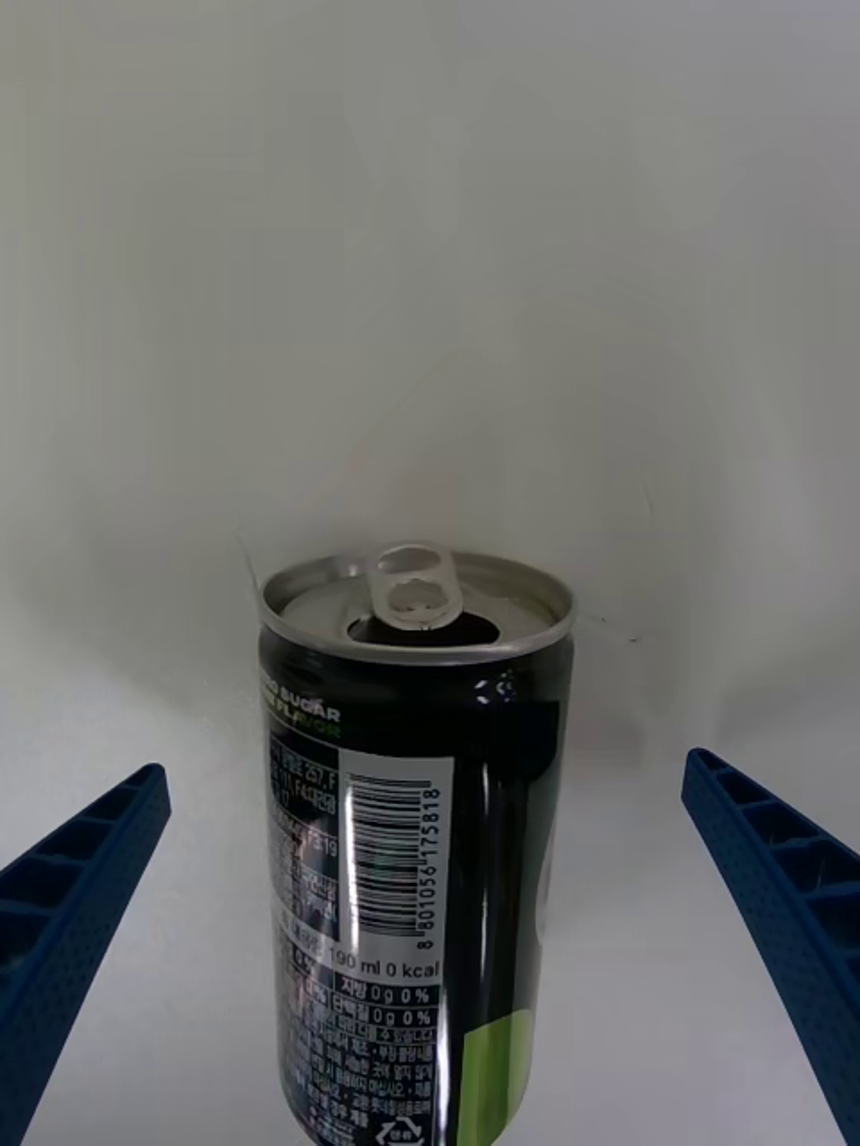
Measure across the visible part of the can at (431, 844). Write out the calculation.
Real size ≈ 4.7 cm
Edge pixels: (269, 844), (552, 844)
Size in the image = 552 - 269 = 283 px
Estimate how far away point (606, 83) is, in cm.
11.3
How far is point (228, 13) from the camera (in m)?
0.117
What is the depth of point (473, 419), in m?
0.132
